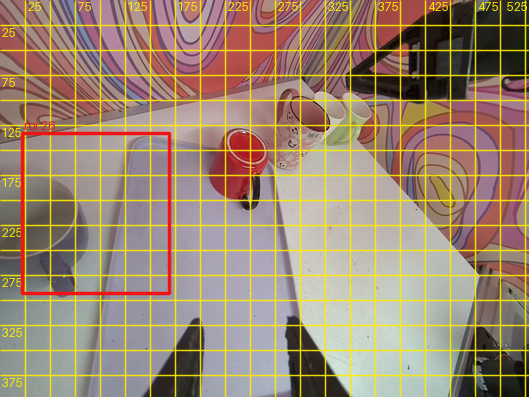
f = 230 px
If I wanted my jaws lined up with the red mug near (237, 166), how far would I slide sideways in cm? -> 0.9 cm left
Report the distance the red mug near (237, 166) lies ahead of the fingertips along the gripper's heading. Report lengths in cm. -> 28.2 cm
